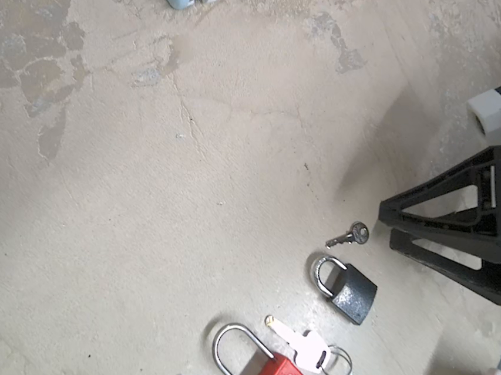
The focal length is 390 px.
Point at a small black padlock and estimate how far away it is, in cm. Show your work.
Pixel: (355, 294)
Edges: (316, 261), (369, 308)
Size in the image = √((369 − 316)² + (308 − 261)²) = 71 px
True size ≈ 5.0 cm
Depth = focal length × true size / size in the image = 390 × 5.0 / 71 = 27.5 cm
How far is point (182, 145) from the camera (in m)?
0.28
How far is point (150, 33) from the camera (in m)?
0.29
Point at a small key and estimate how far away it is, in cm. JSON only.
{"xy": [359, 230], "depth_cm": 31.2}
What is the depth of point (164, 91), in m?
0.29
